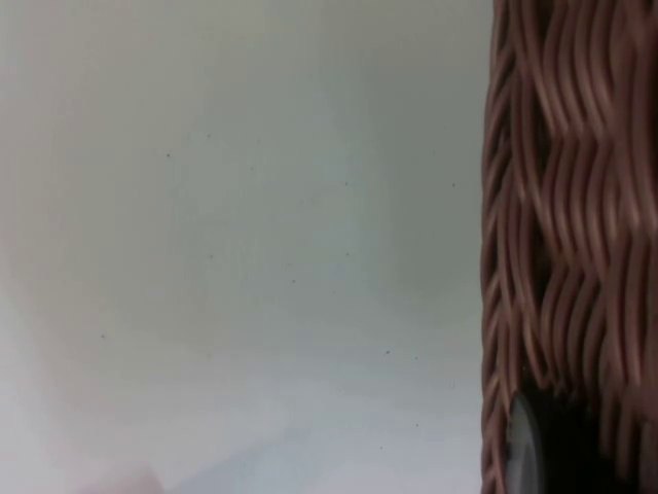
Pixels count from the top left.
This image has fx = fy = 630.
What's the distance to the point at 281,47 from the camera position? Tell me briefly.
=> Roughly 249 millimetres from the viewpoint.
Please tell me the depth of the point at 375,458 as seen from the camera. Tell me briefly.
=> Roughly 292 millimetres from the viewpoint.
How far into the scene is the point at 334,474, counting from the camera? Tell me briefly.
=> Depth: 284 millimetres.
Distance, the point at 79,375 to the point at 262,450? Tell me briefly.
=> Estimated: 82 millimetres.
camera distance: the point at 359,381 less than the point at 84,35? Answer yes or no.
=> No.
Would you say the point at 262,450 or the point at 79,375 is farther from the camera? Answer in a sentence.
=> The point at 262,450 is further away.
